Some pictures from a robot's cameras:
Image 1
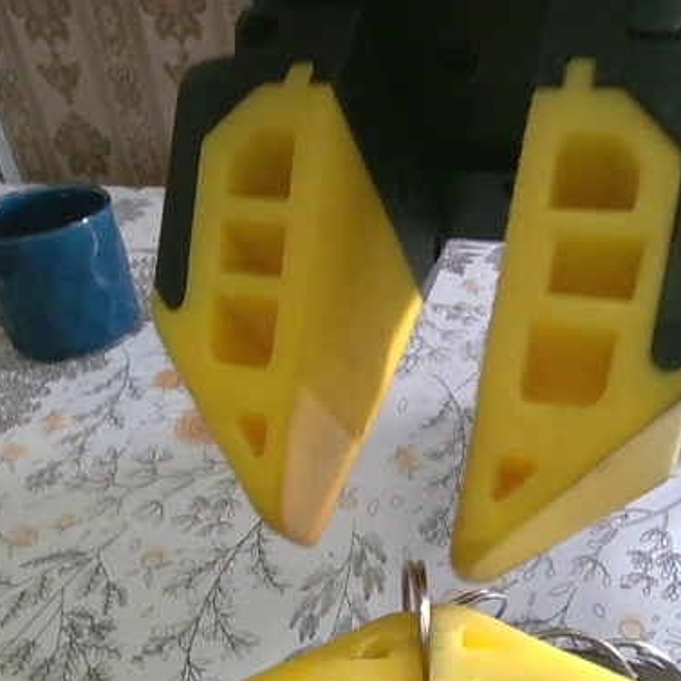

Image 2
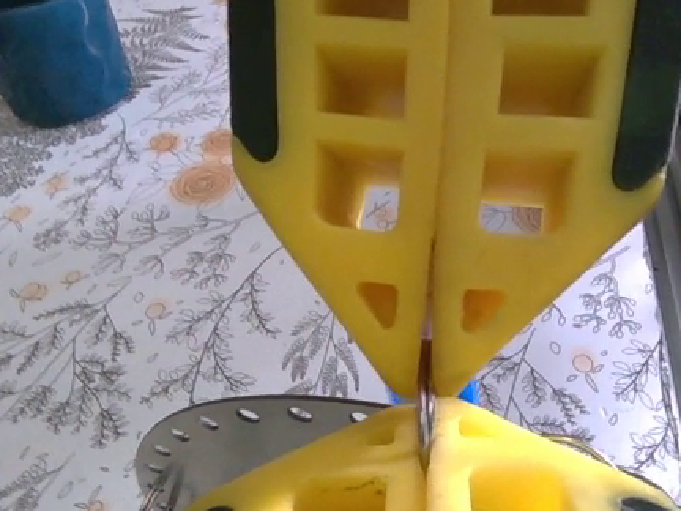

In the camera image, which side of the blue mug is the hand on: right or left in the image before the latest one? right
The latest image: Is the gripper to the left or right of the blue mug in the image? right
